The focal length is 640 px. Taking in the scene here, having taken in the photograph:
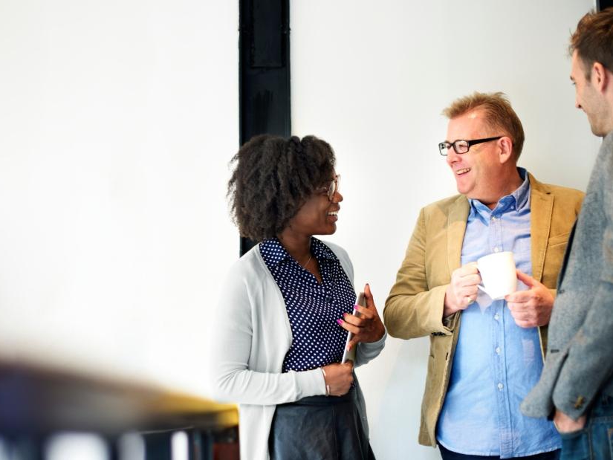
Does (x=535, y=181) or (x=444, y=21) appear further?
(x=444, y=21)

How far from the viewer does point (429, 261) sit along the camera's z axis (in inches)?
83.1

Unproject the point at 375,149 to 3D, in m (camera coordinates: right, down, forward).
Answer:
(0.27, -0.32, 2.54)

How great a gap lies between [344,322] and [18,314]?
1325mm

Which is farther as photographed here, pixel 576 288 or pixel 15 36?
pixel 15 36

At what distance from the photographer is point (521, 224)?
2.02 metres

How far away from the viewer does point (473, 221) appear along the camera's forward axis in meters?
2.10

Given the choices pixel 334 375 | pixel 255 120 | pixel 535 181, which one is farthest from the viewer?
pixel 255 120

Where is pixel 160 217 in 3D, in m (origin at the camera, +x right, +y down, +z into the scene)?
(-0.57, -0.05, 2.47)

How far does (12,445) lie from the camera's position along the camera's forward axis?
2355 millimetres

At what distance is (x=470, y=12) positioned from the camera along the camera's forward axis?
2656mm

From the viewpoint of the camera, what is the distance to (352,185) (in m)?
2.52

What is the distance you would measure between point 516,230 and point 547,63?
3.29 ft

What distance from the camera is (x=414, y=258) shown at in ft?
7.12

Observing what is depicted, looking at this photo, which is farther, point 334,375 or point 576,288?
point 334,375

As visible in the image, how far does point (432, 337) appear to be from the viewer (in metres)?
2.07

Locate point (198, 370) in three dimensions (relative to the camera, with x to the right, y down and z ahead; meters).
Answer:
(-0.41, 0.54, 2.44)

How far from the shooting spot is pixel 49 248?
7.96ft

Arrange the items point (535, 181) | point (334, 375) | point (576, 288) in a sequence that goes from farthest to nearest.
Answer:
1. point (535, 181)
2. point (334, 375)
3. point (576, 288)

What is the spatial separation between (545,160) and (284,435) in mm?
1591

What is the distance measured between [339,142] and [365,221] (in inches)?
12.9

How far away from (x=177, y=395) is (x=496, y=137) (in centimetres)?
149

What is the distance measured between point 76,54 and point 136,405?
1396 mm
